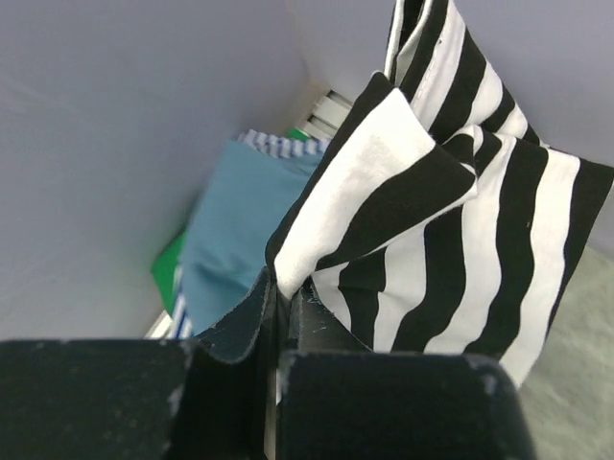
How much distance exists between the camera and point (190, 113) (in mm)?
261

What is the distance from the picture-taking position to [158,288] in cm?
31.9

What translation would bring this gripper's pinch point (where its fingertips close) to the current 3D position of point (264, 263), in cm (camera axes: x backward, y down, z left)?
(-8.0, 0.1, 1.9)

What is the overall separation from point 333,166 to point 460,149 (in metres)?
0.068

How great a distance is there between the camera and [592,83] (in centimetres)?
16.4

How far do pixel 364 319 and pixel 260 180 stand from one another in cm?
11.6

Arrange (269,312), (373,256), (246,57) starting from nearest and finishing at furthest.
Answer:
(269,312)
(373,256)
(246,57)

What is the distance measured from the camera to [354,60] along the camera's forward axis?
28.1 centimetres

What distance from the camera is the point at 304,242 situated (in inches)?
4.82

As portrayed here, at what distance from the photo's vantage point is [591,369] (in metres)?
0.252

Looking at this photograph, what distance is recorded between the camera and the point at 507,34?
0.172 meters

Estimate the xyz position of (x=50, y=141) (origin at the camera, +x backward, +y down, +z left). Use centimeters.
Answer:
(-19.4, -4.8, 13.3)

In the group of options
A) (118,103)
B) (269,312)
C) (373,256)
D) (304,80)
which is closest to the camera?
(269,312)

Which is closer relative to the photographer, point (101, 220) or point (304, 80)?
point (101, 220)

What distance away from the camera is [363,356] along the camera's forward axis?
0.109ft

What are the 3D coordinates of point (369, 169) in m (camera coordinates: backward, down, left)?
(-0.126, -0.021, -0.021)

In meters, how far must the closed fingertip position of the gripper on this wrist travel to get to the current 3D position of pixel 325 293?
0.016

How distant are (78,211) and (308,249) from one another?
0.181 m

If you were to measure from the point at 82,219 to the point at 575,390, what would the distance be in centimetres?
34.6

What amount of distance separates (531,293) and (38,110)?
262 mm

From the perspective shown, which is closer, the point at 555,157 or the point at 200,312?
the point at 555,157

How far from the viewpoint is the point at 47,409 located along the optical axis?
30 mm

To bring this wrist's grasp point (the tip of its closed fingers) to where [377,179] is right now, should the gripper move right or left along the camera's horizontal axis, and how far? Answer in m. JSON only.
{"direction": "right", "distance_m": 0.030}

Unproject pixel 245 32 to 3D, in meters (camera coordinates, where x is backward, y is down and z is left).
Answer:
(-0.258, -0.139, 0.042)

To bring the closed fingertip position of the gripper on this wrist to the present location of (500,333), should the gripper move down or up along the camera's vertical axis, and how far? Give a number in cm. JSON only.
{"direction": "down", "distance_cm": 3.5}

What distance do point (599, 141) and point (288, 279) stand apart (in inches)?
7.05

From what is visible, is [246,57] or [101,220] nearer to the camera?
[101,220]
